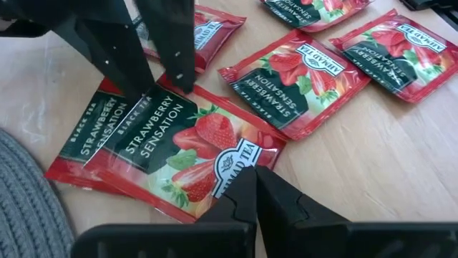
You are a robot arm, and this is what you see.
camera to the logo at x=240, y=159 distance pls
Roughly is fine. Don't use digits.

eleven centimetres

